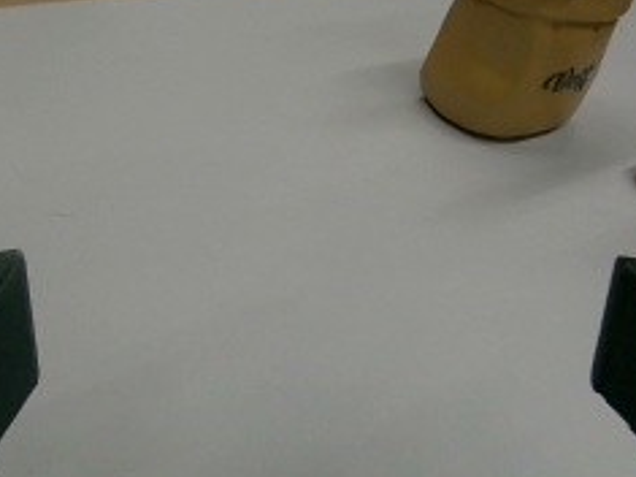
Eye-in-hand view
Straight-line distance, the cup at (x=526, y=44) to the spot at pixel (x=4, y=318): 10.0 inches.
The range from the camera to the cup at (x=526, y=44) is 10.6 inches.
The depth gap between the spot at pixel (x=109, y=424) and the farther spot at pixel (x=101, y=318) is 1.0 inches.
